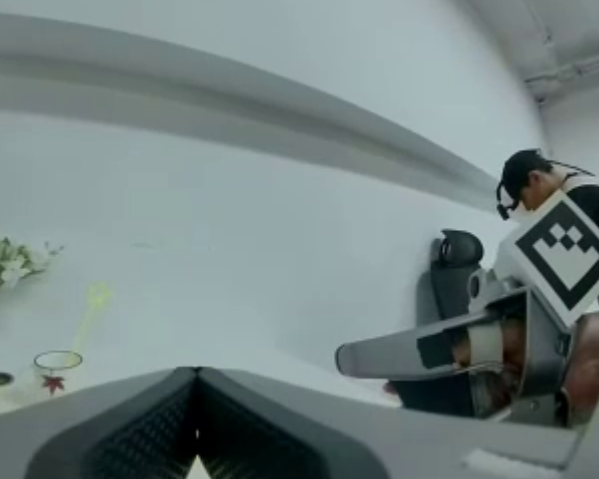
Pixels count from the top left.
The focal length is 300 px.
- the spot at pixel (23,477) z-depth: 3.4 centimeters
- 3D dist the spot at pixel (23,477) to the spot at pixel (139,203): 68.1 centimeters
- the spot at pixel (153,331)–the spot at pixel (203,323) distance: 13.2 centimeters
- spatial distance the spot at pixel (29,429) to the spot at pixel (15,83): 77.2 centimeters
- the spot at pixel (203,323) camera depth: 73.0 centimeters
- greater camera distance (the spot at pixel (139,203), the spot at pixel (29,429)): the spot at pixel (139,203)
